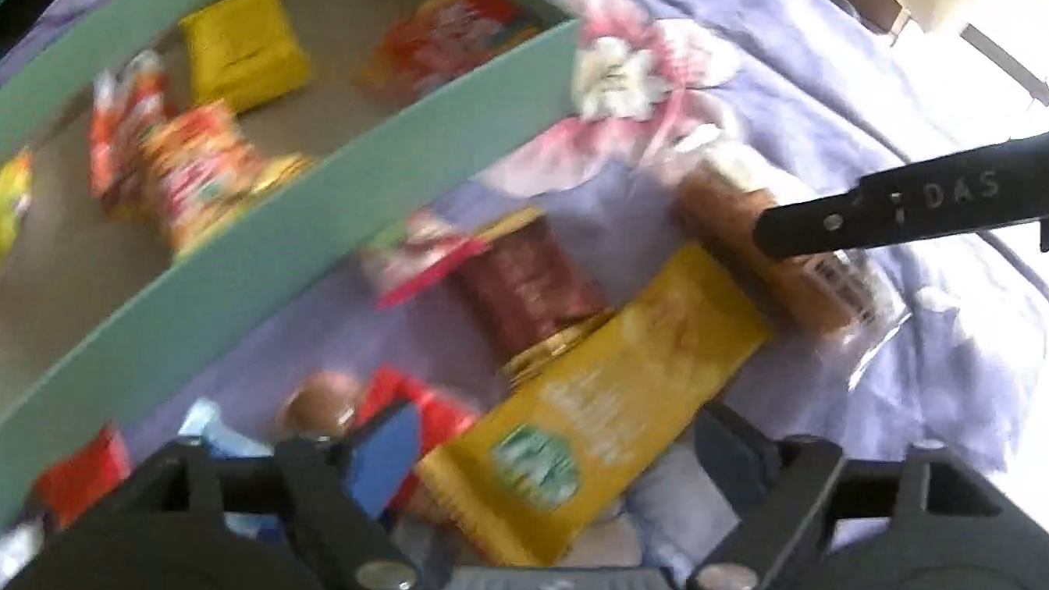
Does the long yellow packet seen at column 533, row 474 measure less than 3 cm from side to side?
Nope.
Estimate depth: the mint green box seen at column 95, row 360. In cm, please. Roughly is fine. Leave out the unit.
16
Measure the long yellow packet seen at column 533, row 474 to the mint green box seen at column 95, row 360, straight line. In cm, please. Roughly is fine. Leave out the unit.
16
